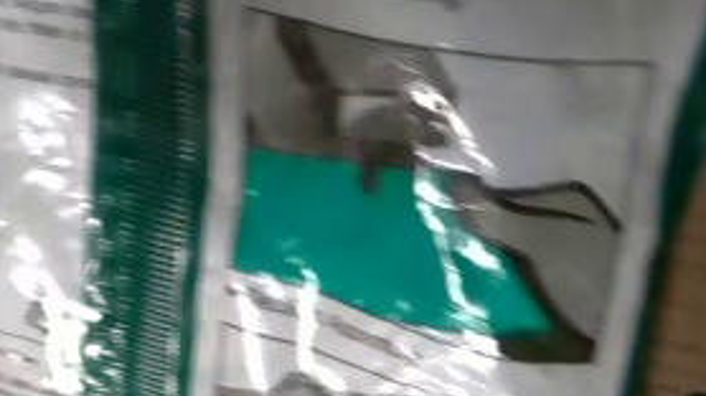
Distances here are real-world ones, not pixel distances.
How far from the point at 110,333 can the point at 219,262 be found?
0.03 meters

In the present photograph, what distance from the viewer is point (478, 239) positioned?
0.342 feet

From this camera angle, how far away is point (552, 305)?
0.11 m

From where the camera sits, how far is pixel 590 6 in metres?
0.09

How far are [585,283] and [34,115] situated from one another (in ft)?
0.26

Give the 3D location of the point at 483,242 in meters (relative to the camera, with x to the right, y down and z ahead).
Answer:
(0.016, 0.005, 0.104)

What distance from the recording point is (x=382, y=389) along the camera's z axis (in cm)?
11.7

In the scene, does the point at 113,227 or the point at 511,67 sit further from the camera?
the point at 113,227

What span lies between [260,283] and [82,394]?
4.4cm

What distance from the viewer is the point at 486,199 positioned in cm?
10.2

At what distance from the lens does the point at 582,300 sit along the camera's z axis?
107 mm

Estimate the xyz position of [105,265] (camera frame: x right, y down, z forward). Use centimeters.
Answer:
(-3.8, 1.0, 12.4)

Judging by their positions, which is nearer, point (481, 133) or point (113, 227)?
point (481, 133)

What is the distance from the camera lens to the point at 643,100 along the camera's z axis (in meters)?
0.10

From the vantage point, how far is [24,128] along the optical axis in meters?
0.12

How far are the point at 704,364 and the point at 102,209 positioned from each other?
88 millimetres

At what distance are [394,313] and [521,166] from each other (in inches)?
1.03

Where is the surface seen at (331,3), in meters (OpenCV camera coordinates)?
(-0.003, -0.023, 0.097)

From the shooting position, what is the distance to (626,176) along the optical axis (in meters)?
0.10

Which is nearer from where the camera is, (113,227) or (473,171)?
(473,171)

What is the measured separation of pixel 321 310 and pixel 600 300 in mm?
36
